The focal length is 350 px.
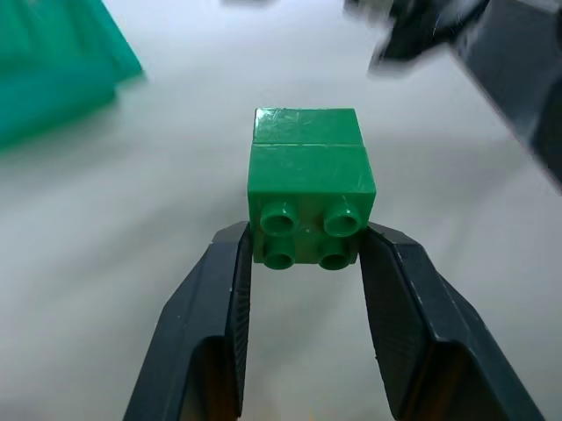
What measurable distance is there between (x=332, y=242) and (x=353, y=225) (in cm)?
1.0

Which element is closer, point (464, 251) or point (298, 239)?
point (298, 239)

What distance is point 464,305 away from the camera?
0.064m

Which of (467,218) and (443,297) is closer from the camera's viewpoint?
(443,297)

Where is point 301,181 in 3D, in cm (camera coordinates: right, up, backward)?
(0.5, 0.8, -9.3)

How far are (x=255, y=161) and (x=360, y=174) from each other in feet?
0.096

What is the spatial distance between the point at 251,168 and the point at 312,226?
24 millimetres

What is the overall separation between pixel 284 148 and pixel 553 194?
0.778ft

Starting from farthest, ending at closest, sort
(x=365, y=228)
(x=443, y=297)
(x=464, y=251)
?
(x=464, y=251)
(x=365, y=228)
(x=443, y=297)

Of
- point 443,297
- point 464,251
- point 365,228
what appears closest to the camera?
point 443,297

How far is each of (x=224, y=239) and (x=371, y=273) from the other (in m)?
0.039

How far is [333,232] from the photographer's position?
3.67 inches

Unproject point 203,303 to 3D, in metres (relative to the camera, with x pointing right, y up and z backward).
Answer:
(-0.014, -0.017, -0.064)

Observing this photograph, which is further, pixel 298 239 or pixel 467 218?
pixel 467 218

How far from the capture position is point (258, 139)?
4.17 inches

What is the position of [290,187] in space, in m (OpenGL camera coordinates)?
(0.002, 0.006, -0.091)

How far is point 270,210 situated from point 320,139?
0.031 m

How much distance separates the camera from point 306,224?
0.098 m

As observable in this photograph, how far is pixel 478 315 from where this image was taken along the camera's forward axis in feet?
0.207

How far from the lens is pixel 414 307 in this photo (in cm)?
6.3

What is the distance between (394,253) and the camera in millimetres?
77

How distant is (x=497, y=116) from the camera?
30.9 centimetres

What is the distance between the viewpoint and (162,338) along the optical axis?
0.201ft
